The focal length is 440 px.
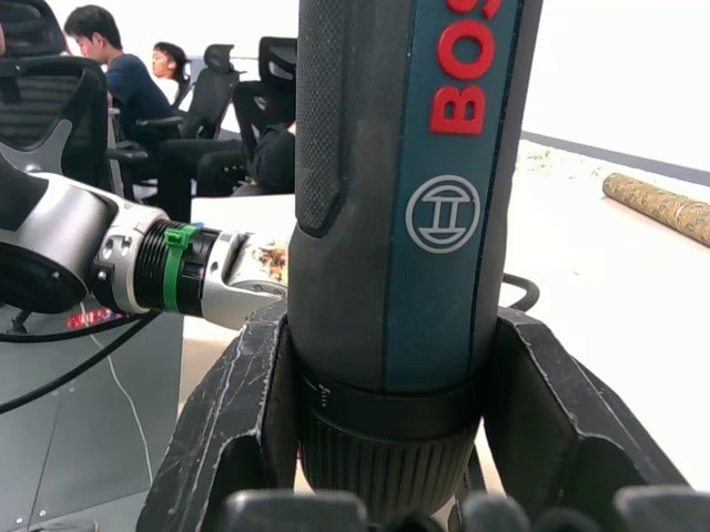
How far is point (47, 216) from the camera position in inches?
9.01

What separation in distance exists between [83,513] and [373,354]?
1.113m

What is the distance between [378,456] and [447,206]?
0.145 feet

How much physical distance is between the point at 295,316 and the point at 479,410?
38 mm

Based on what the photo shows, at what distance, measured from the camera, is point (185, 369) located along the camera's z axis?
0.952 ft

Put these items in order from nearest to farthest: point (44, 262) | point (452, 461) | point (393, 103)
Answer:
point (393, 103) < point (452, 461) < point (44, 262)

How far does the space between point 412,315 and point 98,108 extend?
1.397 m

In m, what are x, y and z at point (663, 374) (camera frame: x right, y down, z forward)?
(0.215, 0.078, 0.309)

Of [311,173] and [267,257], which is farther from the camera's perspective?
[267,257]

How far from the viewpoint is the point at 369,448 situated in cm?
7.4

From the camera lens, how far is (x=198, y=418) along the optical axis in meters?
0.061

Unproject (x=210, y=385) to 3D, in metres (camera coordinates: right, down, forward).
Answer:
(-0.023, 0.018, 0.065)

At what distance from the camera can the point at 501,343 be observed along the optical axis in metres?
0.077

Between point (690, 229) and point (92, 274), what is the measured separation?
647 mm

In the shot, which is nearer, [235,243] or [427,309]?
[427,309]

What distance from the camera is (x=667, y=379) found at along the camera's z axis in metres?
0.304

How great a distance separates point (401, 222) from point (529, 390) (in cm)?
3.3

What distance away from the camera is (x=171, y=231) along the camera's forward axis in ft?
0.812

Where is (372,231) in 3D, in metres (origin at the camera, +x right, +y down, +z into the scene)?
(0.002, -0.005, 0.063)

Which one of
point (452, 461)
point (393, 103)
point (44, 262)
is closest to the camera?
point (393, 103)

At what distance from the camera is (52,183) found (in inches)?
9.40

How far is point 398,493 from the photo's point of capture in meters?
0.078
